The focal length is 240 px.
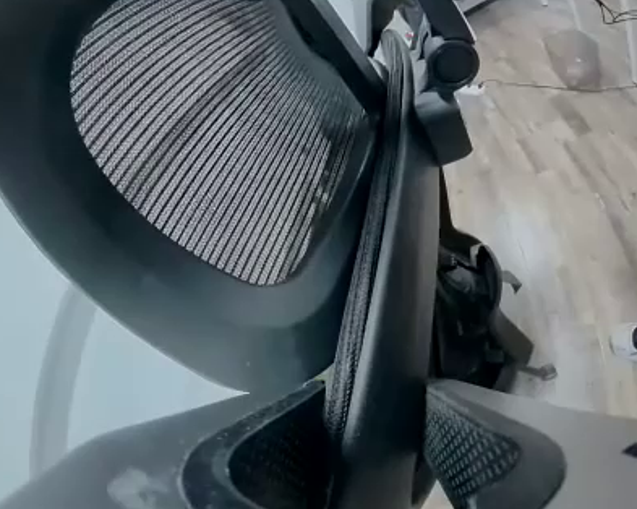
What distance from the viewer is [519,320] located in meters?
0.721

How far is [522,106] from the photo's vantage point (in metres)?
1.012

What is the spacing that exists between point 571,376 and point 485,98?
5.701 feet

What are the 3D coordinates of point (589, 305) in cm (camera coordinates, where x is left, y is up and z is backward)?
(-91.4, -17.4, -51.7)

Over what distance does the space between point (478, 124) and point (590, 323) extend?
1.329 meters

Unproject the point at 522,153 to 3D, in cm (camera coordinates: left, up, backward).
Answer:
(-101.8, 54.3, -93.4)

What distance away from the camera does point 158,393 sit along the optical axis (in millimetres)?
1138

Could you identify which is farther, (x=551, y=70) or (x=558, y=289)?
(x=551, y=70)

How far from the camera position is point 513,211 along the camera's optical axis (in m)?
0.894

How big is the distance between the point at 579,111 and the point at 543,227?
73.9 cm

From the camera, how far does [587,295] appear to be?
1.744 ft

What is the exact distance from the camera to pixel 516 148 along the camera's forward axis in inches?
38.38

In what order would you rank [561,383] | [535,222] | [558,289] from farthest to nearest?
[535,222]
[558,289]
[561,383]

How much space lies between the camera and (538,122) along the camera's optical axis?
897 millimetres

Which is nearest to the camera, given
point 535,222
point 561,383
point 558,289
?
point 561,383

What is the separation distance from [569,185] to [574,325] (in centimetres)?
61.1

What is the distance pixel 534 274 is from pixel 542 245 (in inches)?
5.22

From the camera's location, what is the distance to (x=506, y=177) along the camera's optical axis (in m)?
0.976

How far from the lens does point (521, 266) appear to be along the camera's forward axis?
784 millimetres

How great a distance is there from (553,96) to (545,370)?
1.461m

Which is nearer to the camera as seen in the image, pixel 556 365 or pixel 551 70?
pixel 556 365

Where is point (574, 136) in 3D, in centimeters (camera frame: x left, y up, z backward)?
(-117.7, 59.2, -71.1)
